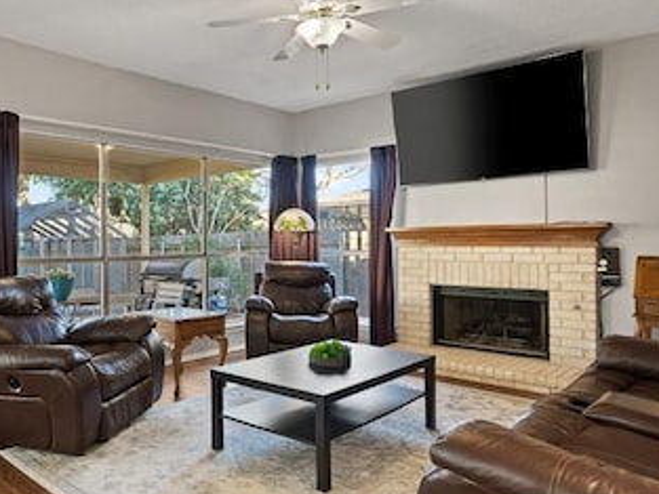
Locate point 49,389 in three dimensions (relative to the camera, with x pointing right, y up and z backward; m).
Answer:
(-1.52, -0.78, -2.83)

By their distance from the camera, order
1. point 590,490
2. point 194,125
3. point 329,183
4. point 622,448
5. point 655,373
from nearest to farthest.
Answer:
point 590,490
point 622,448
point 655,373
point 194,125
point 329,183

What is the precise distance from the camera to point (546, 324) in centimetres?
521

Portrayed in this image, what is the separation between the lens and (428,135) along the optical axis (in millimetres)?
5605

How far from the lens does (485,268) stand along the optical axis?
17.7 feet

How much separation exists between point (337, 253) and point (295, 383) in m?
3.83

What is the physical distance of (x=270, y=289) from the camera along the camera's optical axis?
18.3ft

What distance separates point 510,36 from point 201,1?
2.43 m

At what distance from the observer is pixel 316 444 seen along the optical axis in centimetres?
273

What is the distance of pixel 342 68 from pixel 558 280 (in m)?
2.63

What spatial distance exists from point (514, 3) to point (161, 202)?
357 cm

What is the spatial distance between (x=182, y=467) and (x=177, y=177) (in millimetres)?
3524

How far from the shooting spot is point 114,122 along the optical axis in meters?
4.75

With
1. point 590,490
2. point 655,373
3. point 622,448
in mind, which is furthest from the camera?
point 655,373

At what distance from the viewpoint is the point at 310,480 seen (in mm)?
2818

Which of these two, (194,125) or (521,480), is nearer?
(521,480)

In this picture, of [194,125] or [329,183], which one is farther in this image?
[329,183]

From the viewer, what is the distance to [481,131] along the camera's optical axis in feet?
17.4

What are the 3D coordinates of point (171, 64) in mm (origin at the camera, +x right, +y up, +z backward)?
(-1411, 1611, -4750)

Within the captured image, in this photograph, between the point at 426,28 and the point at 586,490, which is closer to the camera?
the point at 586,490

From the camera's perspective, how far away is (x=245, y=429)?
347cm

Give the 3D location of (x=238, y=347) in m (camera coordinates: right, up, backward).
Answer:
(-1.02, -1.09, -5.98)

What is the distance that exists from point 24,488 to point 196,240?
3.56 m
